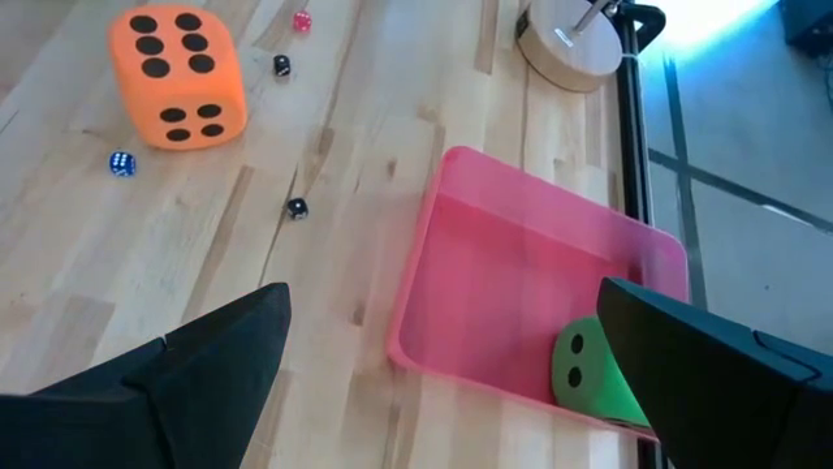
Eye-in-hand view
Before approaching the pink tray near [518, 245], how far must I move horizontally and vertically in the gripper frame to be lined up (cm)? 9.2cm to the right and 10.7cm down
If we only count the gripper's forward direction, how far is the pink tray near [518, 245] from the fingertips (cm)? 29.9cm
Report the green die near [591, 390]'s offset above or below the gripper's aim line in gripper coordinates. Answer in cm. 17.4cm down
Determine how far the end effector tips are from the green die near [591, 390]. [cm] 27.3cm
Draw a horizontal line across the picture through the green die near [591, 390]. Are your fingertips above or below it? above
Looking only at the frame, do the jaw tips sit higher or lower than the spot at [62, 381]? higher
